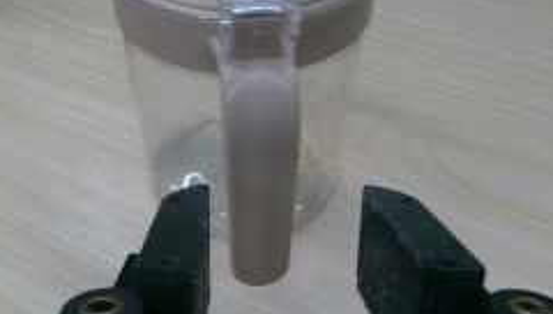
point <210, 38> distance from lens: 133 millimeters
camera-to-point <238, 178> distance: 112 millimeters
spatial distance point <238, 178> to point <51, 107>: 169 millimeters
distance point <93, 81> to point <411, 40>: 179 millimeters
